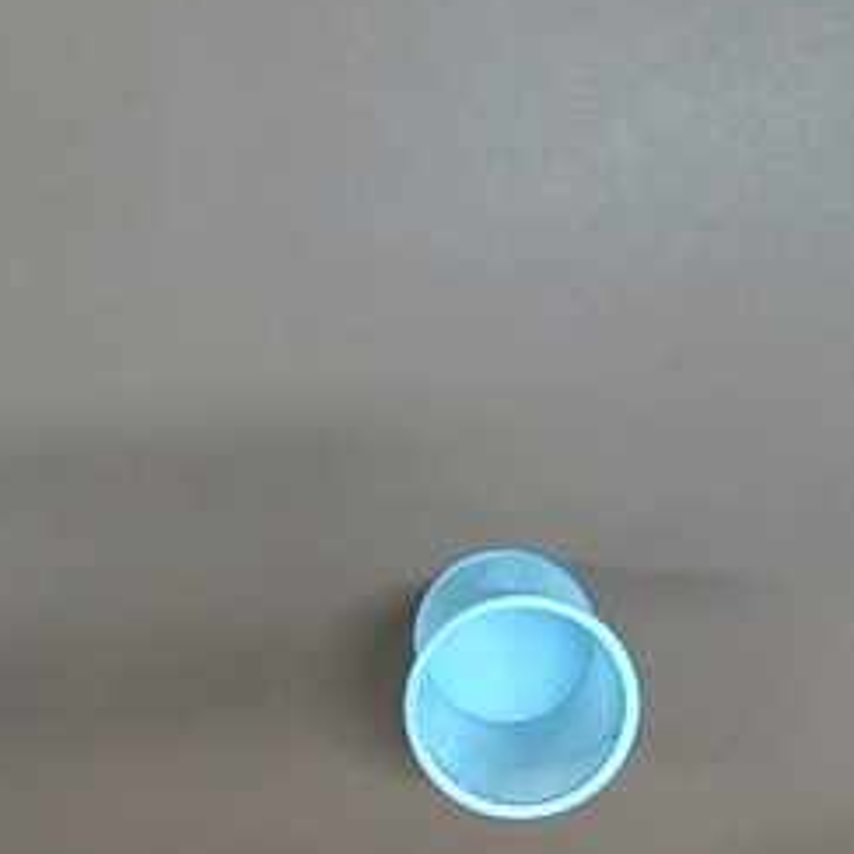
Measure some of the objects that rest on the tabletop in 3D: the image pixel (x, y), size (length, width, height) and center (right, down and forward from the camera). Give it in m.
light blue cup: [519, 701]; [0.091, 0.090, 0.099]; [0.038, 0.102, 0.560] m

